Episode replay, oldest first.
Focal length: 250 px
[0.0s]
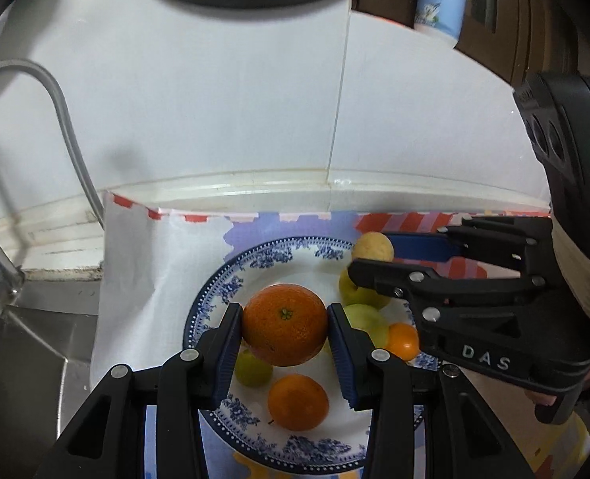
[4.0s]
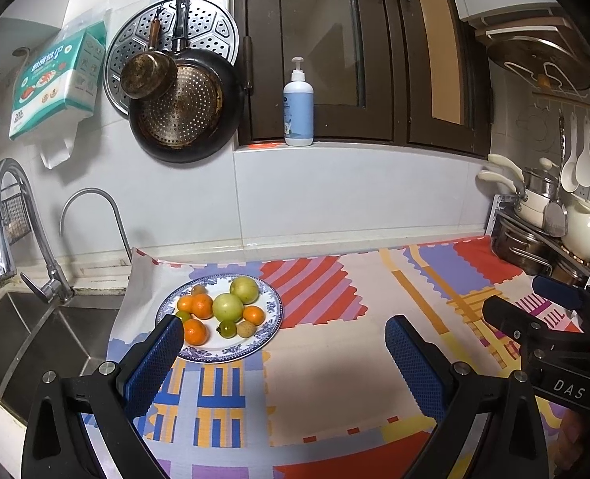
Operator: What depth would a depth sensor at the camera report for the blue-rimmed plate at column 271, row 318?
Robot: 37.4 cm
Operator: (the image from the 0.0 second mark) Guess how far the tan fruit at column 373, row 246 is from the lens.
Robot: 13.8 cm
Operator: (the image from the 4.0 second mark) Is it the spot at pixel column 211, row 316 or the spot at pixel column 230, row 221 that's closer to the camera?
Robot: the spot at pixel column 211, row 316
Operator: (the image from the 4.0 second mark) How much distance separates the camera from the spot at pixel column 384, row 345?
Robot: 32.6 cm
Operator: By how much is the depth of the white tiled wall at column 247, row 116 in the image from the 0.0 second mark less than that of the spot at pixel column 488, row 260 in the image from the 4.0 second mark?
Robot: 30.5 cm
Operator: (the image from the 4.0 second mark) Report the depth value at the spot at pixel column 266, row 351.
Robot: 32.5 cm
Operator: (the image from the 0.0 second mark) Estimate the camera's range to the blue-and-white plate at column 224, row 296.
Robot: 20.4 cm
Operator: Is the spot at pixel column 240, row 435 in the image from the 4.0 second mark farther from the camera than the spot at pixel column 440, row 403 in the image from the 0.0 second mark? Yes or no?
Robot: yes
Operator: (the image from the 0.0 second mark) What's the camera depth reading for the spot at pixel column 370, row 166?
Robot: 28.3 cm
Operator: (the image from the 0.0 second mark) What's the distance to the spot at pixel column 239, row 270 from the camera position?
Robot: 22.4 cm
